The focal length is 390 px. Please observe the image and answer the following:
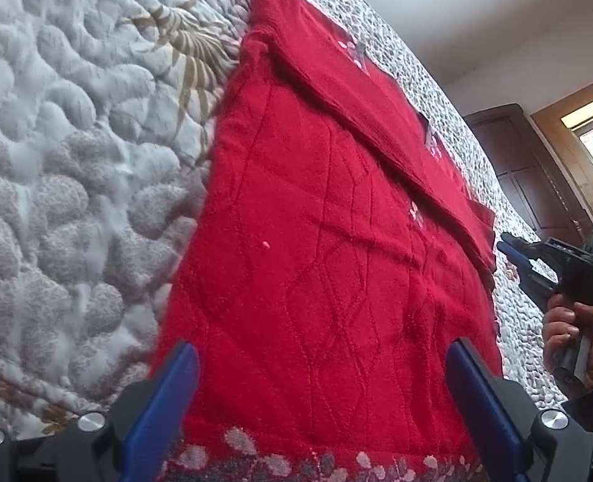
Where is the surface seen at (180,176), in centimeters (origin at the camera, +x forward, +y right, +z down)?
(16.1, -5.1, -2.8)

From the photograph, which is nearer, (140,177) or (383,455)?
(140,177)

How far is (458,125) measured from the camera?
65.3cm

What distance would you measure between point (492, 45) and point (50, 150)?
2572 mm

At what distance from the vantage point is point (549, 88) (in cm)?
170.2

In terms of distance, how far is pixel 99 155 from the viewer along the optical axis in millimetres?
134

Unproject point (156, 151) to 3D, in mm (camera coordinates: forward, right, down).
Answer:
(153, -60, -38)

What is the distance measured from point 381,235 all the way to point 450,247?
0.14 metres

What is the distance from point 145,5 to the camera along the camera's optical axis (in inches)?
6.35

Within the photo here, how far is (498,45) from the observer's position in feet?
6.45

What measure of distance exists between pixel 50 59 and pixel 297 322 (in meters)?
0.16

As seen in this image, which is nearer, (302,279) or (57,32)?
(57,32)

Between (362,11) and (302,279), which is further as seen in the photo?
(362,11)

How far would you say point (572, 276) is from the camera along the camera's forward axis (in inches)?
15.25

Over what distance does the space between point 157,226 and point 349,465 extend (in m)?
0.14

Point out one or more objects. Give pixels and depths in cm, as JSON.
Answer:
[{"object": "quilted bedspread", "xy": [10, 115], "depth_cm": 10.0}, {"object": "dark wooden door", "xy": [522, 171], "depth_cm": 156.3}, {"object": "red knitted sweater", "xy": [322, 215], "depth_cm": 22.4}]

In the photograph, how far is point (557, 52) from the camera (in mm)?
1735

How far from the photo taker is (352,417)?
181 mm
